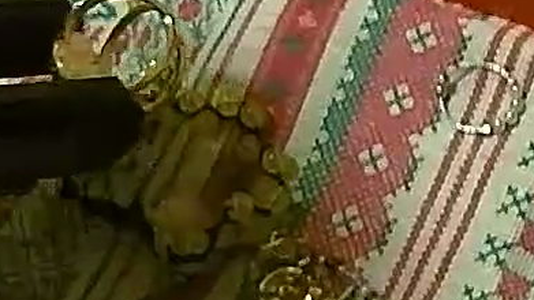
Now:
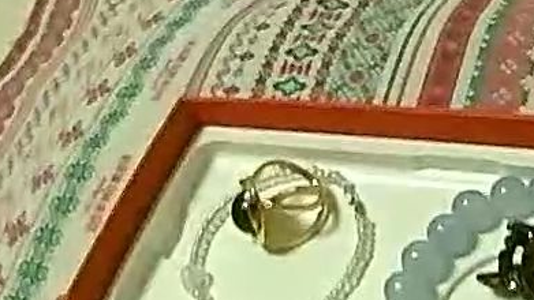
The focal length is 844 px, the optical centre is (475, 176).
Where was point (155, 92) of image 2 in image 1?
out of view
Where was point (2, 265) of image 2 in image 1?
out of view
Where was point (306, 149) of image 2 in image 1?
out of view
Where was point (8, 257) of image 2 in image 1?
out of view
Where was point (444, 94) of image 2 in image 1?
out of view
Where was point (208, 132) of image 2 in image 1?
out of view
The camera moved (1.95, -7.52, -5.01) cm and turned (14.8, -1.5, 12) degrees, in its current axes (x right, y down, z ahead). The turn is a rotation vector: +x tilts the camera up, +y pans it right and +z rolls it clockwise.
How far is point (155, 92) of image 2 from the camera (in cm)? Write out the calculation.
In image 1: out of view, so can't triangulate
Depth by eye ≈ 37.8 cm
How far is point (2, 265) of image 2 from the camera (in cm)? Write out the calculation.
In image 1: out of view, so can't triangulate
Depth by eye ≈ 33.8 cm
